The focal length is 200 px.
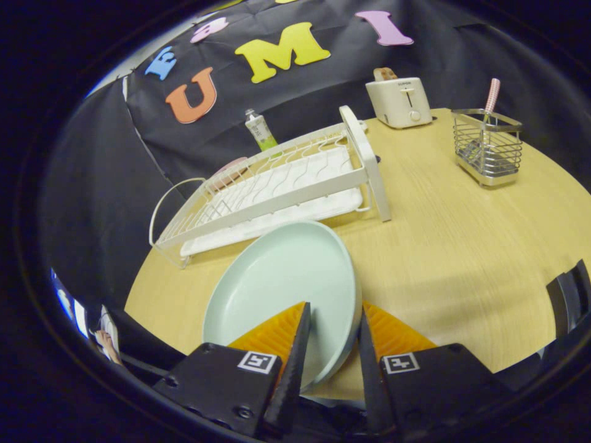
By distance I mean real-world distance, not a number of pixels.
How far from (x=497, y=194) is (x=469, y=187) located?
44 mm

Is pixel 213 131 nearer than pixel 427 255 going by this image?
No

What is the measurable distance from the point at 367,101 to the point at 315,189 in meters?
0.74

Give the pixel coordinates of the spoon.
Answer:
(492, 95)

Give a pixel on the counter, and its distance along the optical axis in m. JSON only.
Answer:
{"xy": [462, 246], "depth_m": 0.134}

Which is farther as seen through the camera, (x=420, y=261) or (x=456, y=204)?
(x=456, y=204)

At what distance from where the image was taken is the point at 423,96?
313 mm

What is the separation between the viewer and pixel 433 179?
9.01 inches

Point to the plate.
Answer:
(283, 277)

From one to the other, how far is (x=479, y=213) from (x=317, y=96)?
2.575 ft

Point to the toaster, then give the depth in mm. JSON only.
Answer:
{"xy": [400, 101], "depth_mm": 354}

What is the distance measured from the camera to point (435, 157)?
271 mm

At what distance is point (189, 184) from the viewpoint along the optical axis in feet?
3.44

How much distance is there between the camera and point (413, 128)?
1.371ft

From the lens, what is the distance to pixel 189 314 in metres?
0.23

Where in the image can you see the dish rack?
[283,184]

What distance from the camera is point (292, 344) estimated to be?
0.281 feet

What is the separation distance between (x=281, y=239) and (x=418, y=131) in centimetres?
47.1

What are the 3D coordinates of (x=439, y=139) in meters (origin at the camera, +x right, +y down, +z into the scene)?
(0.311, -0.222, 0.322)

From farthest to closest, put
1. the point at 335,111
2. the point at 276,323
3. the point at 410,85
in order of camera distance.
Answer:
the point at 335,111 > the point at 410,85 > the point at 276,323

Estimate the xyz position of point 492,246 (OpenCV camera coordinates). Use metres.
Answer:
(0.179, 0.026, 0.112)

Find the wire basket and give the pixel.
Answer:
(488, 147)

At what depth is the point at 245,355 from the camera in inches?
2.58
